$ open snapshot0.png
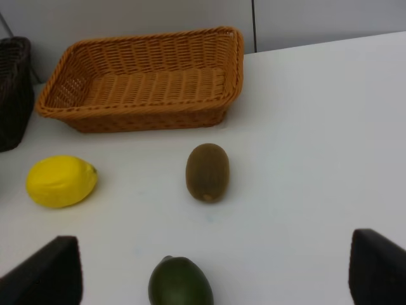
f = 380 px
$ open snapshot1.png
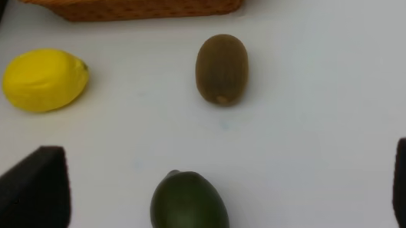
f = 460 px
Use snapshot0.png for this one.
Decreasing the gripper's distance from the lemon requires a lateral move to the left.
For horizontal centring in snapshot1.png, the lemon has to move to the right.
